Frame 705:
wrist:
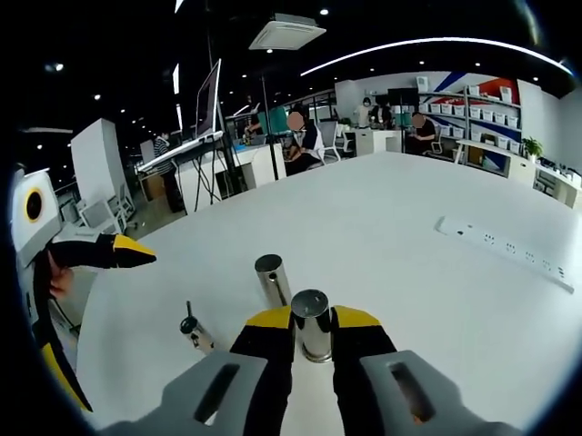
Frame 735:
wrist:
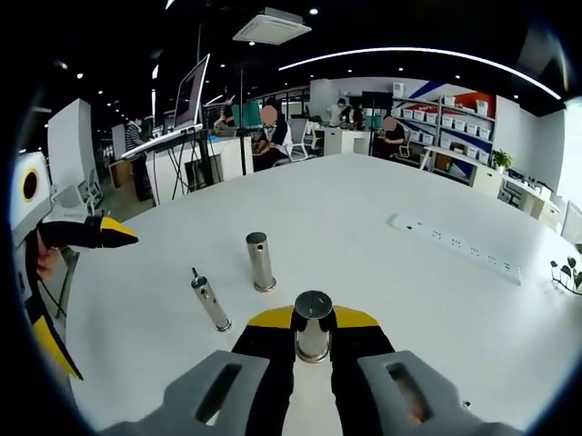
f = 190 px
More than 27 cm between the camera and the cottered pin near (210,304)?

No.

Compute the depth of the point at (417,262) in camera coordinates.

About 22.8 cm.

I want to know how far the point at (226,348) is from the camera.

About 13.2 cm.

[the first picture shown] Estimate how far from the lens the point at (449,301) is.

About 13.0 cm.

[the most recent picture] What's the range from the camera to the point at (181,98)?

About 53.8 cm.

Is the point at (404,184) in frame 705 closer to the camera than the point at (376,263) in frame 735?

No.

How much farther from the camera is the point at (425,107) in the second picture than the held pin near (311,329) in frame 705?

337.0 cm.

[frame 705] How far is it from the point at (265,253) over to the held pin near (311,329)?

About 15.7 cm.

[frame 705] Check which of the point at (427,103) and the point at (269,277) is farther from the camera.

The point at (427,103).

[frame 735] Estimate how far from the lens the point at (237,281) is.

About 20.6 cm.

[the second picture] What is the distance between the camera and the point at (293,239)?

About 28.1 cm.

